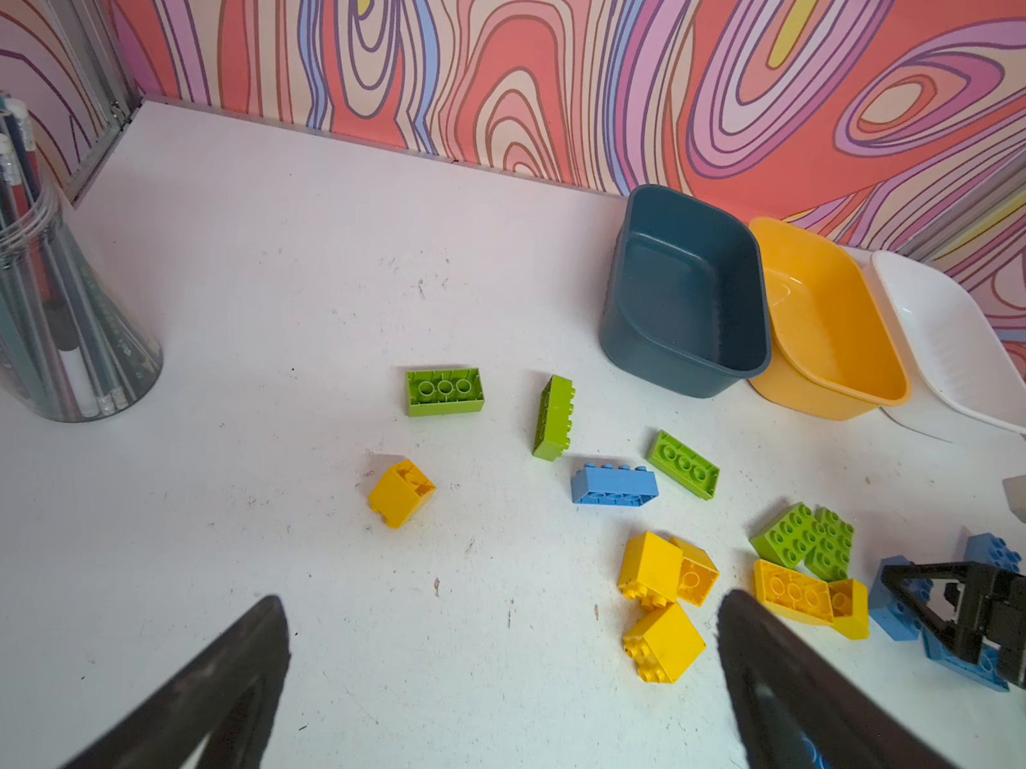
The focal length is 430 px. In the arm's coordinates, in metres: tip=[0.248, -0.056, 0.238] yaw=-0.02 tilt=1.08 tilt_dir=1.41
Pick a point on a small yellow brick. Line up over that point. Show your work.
Small yellow brick: at (401, 492)
Spot straight below the gripper: (399, 669)
Error right in the picture ≈ -0.013 m
Error up in the picture ≈ 0.100 m
Picture right, in the arm's axes = (cos(yaw), sin(yaw)) = (cos(-0.02), sin(-0.02)) = (1.000, -0.020)
Picture up, in the arm's axes = (-sin(yaw), cos(yaw)) = (0.020, 1.000)
Move = error right × picture right + error up × picture up = -0.013 × (1.000, -0.020) + 0.100 × (0.020, 1.000) = (-0.011, 0.100) m
Target = tip + move = (0.248, -0.056) + (-0.011, 0.100) = (0.237, 0.044) m
Length of the move = √((-0.011)² + 0.100²) = 0.101 m
Already lined up (within 0.02 m)? 0.101 ≥ 0.02, so no
